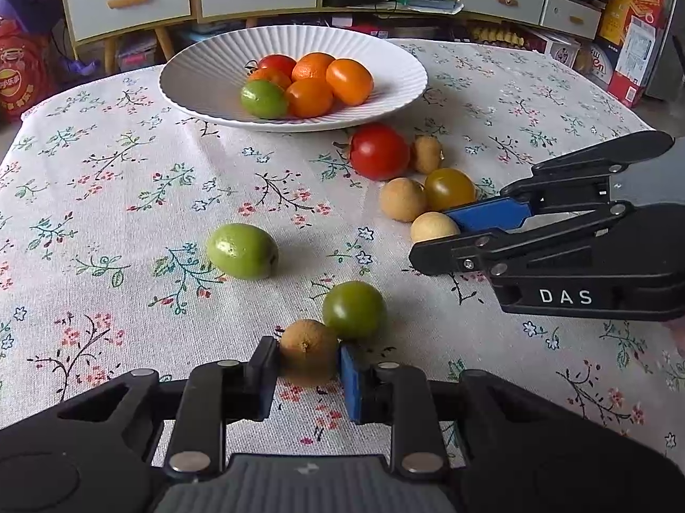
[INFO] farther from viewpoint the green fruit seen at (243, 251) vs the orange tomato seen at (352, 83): The orange tomato
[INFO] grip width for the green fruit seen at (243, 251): 1.4 inches
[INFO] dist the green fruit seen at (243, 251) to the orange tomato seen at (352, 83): 6.2 inches
